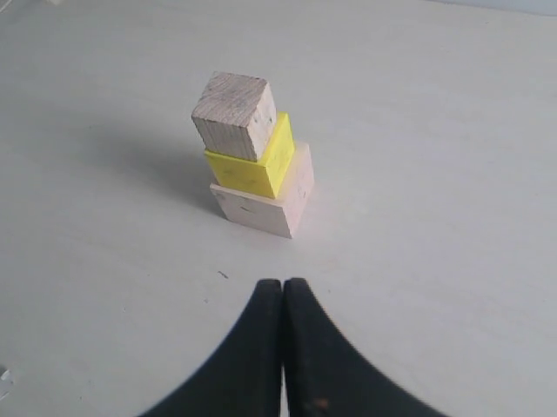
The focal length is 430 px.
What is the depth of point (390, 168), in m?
0.499
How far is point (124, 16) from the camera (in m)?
0.734
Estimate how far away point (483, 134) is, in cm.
50.2
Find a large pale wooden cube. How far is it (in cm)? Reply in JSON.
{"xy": [277, 216], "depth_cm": 43.3}
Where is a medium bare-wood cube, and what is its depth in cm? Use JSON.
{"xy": [235, 112], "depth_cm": 33.0}
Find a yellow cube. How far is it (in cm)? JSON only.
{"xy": [259, 178], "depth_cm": 38.3}
